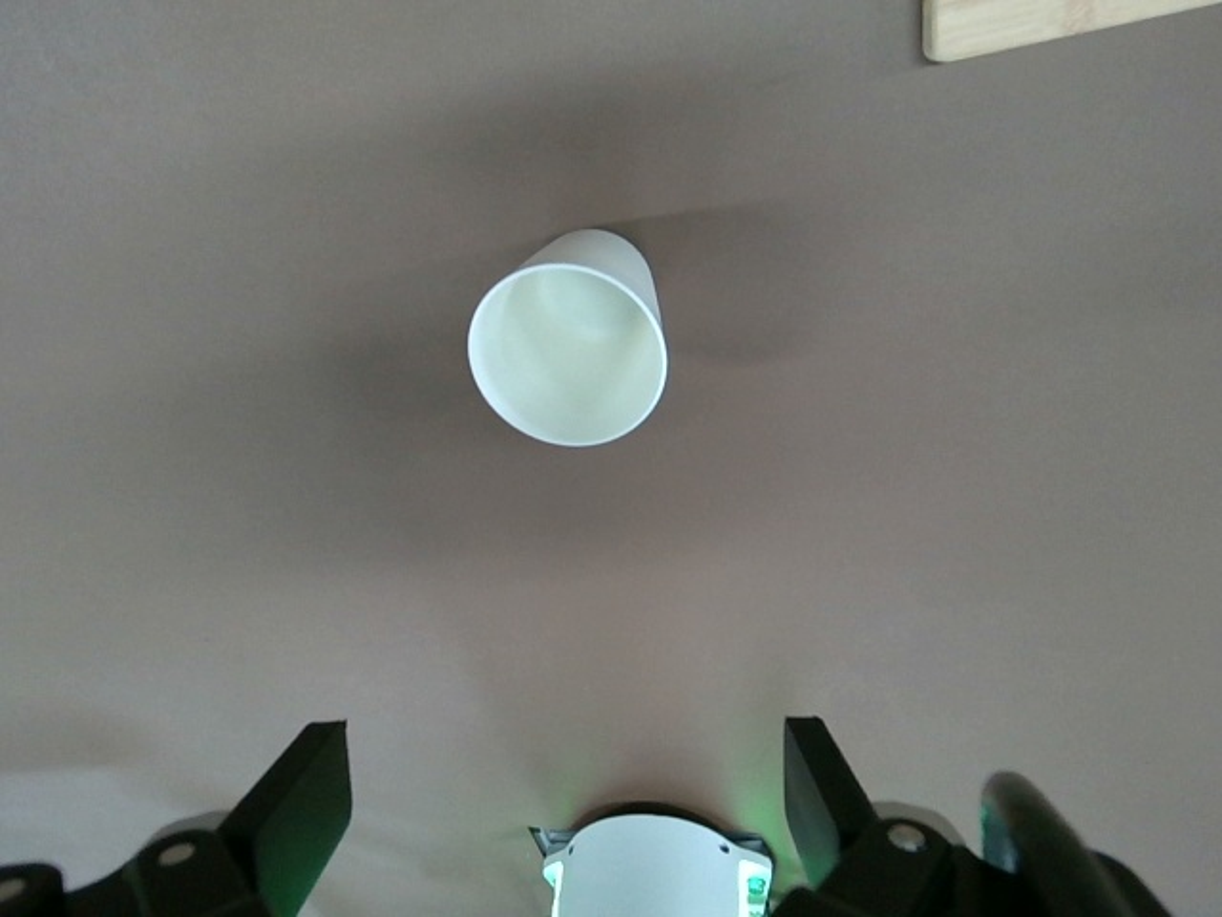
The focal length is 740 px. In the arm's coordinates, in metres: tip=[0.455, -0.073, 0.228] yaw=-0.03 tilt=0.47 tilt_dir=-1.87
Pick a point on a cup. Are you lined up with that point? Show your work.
Cup: pixel (566, 344)
Where the gripper would land: (636, 391)
Gap right in the image ≈ -0.038 m
Gap up in the image ≈ -0.003 m
Image right, in the arm's axes = (cos(yaw), sin(yaw)) = (cos(-0.03), sin(-0.03)) = (1.000, -0.030)
Image up, in the arm's axes = (-sin(yaw), cos(yaw)) = (0.030, 1.000)
Move = gap right × image right + gap up × image up = -0.038 × (1.000, -0.030) + (-0.003) × (0.030, 1.000) = (-0.038, -0.002) m
New position = tip + move = (0.455, -0.073) + (-0.038, -0.002) = (0.417, -0.075) m
Length of the move = √((-0.038)² + (-0.002)²) = 0.038 m
Lined up (within 0.02 m)? 0.038 ≥ 0.02, so no
